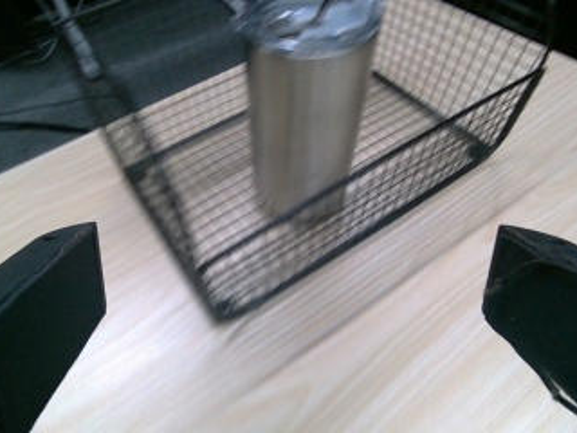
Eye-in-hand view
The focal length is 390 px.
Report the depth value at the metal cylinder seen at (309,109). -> 10.1 inches
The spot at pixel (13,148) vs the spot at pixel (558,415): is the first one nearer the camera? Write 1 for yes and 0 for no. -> 0
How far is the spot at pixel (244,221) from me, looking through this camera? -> 14.4 inches
